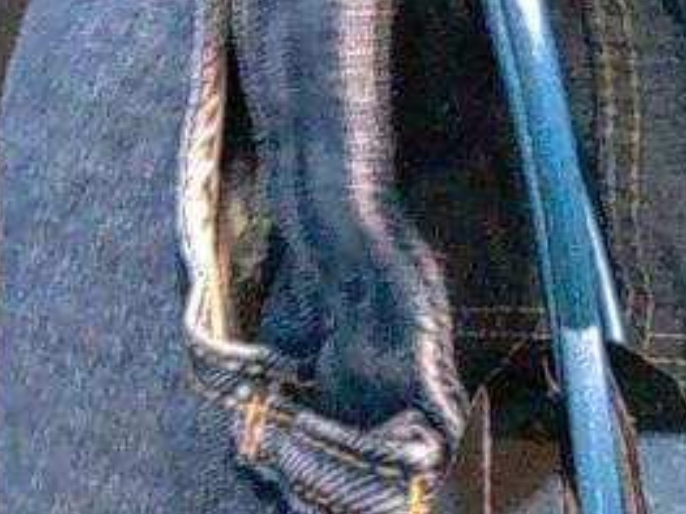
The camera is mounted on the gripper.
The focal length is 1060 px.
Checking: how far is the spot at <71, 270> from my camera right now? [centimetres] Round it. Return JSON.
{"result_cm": 15}
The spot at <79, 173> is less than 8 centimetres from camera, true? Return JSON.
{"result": false}
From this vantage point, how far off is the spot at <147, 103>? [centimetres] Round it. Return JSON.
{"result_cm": 15}
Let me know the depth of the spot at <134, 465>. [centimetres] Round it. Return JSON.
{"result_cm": 14}
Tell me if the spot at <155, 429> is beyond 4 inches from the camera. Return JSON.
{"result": true}
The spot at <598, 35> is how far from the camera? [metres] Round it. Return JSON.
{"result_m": 0.15}
